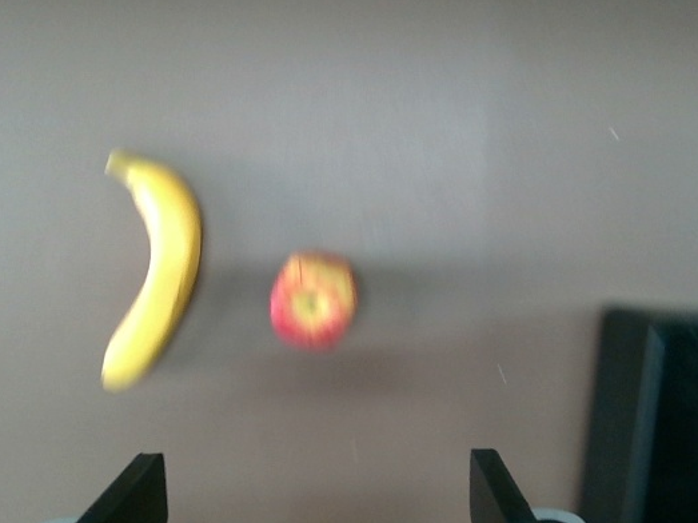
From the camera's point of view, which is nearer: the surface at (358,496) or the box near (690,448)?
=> the box near (690,448)
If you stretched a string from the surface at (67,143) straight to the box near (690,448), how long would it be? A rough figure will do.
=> 54 cm
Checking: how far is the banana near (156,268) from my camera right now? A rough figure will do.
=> 41 cm
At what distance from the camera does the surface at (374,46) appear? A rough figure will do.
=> 42 cm
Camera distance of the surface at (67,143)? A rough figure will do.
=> 43 cm
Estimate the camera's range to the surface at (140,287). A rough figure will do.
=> 45 cm
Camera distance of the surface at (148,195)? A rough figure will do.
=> 41 cm
